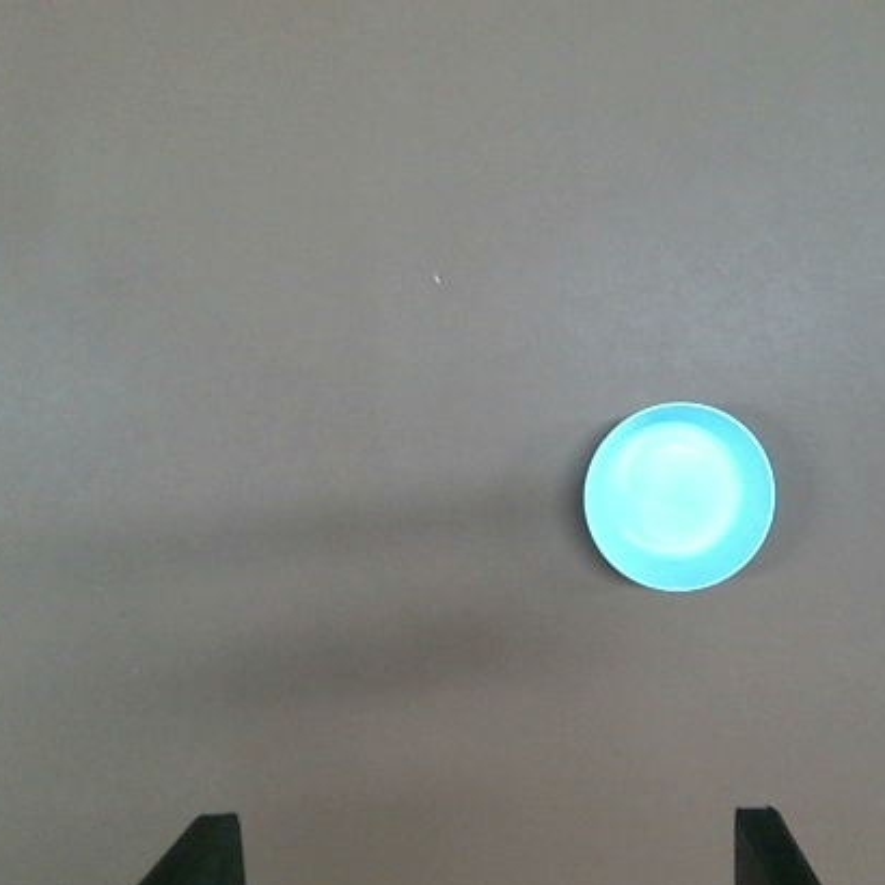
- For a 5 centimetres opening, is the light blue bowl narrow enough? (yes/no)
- No
